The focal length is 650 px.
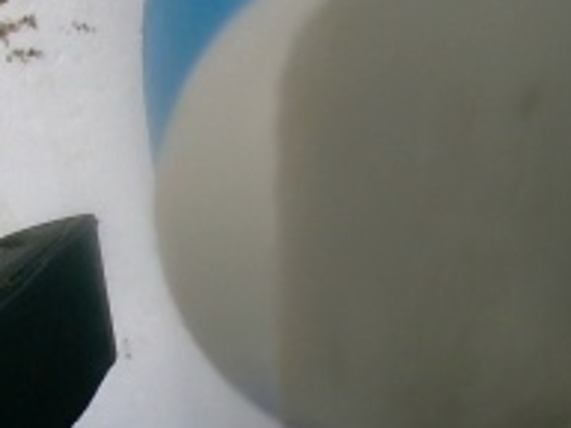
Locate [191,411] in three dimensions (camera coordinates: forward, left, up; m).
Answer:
(0.313, 0.043, -0.094)

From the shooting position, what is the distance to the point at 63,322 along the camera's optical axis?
0.277 feet

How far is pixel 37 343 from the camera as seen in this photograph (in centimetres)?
7.9

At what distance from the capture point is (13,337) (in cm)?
7.5

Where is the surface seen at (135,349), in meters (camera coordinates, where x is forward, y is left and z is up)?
(0.305, 0.068, -0.062)

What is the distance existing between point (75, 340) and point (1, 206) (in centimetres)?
22.4

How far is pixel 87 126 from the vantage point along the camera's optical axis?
0.891 ft

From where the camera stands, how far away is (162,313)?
29.7 centimetres

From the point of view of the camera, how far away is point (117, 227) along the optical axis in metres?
0.285

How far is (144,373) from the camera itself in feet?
1.014

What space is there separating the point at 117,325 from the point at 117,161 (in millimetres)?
77

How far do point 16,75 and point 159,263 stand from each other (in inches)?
3.70

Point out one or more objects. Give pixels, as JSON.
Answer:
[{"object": "rounded blue-and-white plastic bottle", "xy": [429, 159]}]

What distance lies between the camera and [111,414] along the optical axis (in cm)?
32.0
